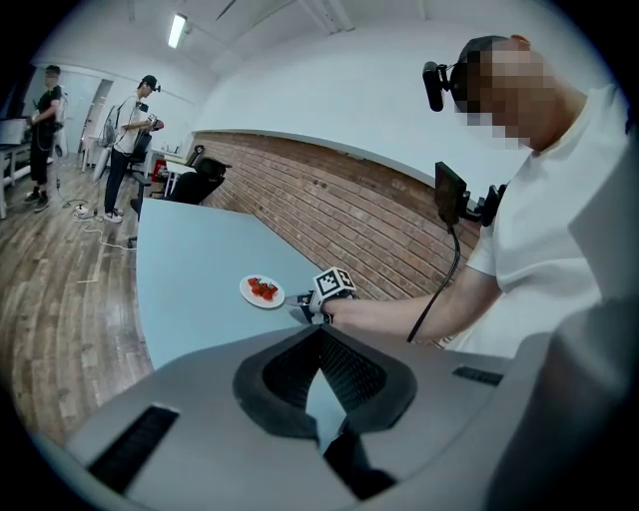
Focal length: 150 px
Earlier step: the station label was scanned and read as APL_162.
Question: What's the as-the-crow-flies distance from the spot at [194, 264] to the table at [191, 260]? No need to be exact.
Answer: 1 inch

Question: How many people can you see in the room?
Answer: Three

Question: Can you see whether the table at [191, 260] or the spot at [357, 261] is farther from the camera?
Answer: the spot at [357, 261]

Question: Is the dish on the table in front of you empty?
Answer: No

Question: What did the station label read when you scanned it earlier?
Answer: The station label read APL_162.

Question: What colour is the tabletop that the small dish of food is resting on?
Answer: Light blue

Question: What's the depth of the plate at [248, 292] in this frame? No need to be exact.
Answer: 17 inches

